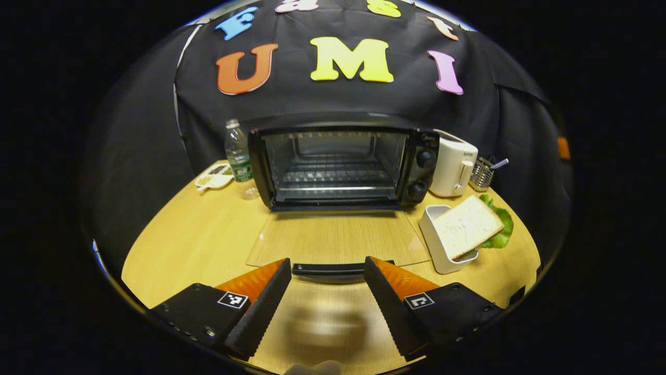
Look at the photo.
How far away from the viewer does the door handle at (328, 269) sit?
Answer:
Around 19.2 centimetres.
How far away does the table at (197, 245) sit from the point where this was shot?
Answer:
The table at (197, 245) sits about 24.0 centimetres away.
how far is it the small dish at (214, 177) to point (407, 152)
Answer:
I get 53.3 centimetres.
Is the small dish at (214, 177) farther from the camera than the sandwich at (468, 226), or is it the other way around?
Answer:
The small dish sits farther back.
Guess how far point (218, 103) is from the lens.
Answer:
Point (218, 103) sits about 50.0 centimetres away.
Work out how far point (426, 258) is from the camera's viewpoint.
Answer:
About 22.2 centimetres from the camera.
